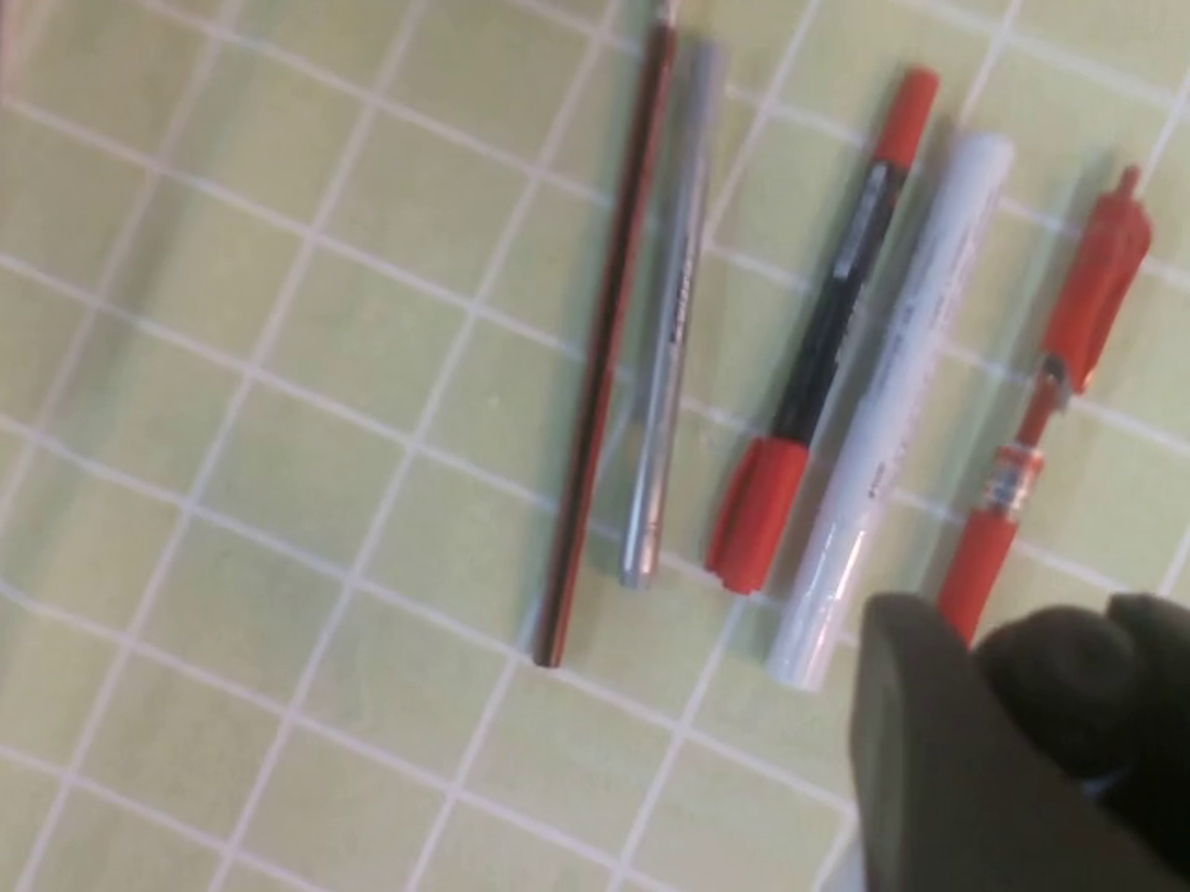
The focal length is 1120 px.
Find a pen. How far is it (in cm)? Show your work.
Location: (865, 469)
Edge pixels: (861, 398), (915, 418)
Size in the image = sqrt((915 - 861)^2 + (418 - 398)^2) = 58 px
Physical size ≈ 1.4 cm
Distance from the camera = focal length * physical size / size in the image = 1120 * 1.4 / 58 = 27.0 cm
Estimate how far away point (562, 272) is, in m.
0.294
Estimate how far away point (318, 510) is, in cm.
29.9
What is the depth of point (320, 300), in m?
0.298
